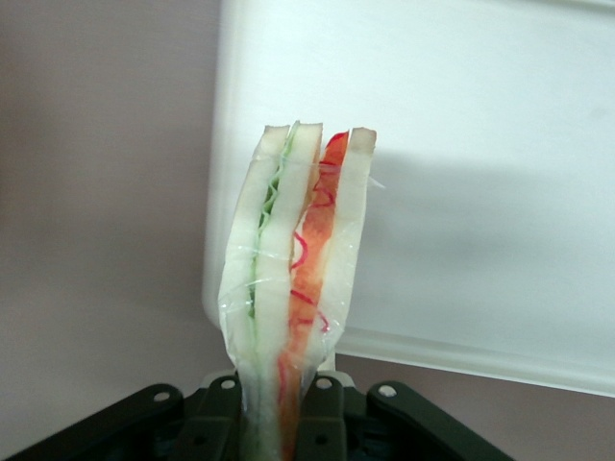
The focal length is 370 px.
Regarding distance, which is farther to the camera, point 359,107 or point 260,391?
point 359,107

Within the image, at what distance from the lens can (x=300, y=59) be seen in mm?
237

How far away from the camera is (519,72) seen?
235 millimetres

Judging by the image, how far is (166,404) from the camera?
0.108 m

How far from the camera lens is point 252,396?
118mm

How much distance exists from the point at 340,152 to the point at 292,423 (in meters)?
0.098

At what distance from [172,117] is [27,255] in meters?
0.168

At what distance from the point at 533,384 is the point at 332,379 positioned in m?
0.279

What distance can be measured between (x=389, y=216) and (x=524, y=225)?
98 millimetres

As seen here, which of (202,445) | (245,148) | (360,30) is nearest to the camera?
(202,445)

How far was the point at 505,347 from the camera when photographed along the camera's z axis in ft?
1.000

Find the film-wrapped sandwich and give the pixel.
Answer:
[297, 279]

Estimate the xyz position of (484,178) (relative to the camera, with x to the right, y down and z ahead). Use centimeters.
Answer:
(12.2, -4.0, 25.9)

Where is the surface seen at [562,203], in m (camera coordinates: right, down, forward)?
(0.179, -0.023, 0.262)

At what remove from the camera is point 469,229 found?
0.272 meters

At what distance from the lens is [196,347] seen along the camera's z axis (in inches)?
12.55

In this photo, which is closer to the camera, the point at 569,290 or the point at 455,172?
the point at 455,172

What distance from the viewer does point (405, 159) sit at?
0.842 feet
